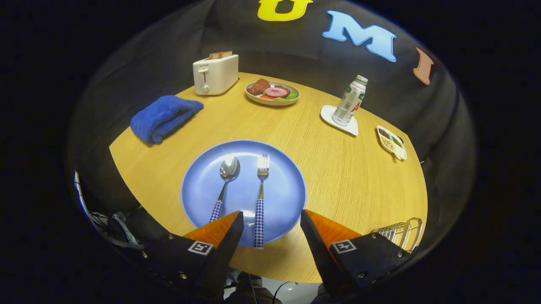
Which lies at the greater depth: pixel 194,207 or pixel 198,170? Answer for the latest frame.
pixel 198,170
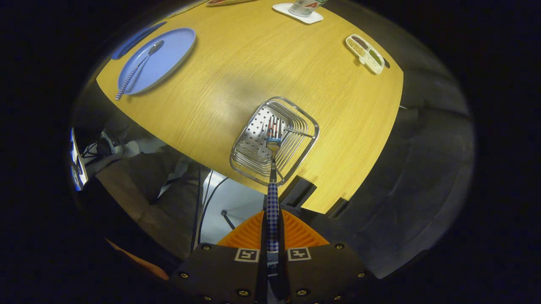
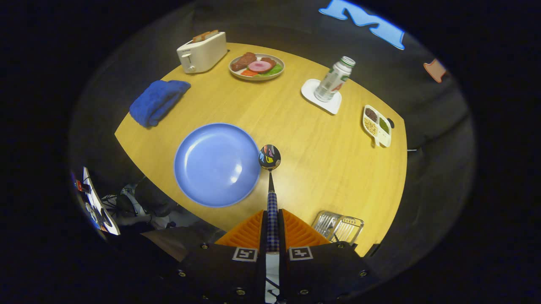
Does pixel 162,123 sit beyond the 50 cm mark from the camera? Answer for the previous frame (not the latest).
no
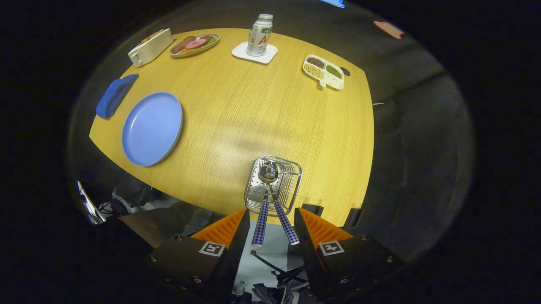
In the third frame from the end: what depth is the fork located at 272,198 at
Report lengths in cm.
14.6
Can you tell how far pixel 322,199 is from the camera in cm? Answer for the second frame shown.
31.4
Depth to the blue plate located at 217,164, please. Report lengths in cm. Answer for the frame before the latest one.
30.3
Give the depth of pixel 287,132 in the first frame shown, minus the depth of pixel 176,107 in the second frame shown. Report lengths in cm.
15.6
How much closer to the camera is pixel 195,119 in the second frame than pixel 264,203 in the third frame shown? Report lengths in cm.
8.7
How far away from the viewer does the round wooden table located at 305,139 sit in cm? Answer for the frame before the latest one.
36.0
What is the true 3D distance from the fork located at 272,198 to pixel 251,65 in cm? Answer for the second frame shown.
25.9
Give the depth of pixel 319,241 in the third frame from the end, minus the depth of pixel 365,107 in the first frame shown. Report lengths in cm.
-50.3
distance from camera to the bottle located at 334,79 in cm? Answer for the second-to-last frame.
29.4
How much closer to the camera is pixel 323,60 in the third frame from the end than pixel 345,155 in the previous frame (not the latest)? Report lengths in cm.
13.9
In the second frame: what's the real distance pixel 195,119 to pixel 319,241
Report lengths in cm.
26.8
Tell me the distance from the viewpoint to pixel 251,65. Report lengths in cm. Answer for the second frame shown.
20.4
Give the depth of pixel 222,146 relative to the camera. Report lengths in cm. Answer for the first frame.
25.2
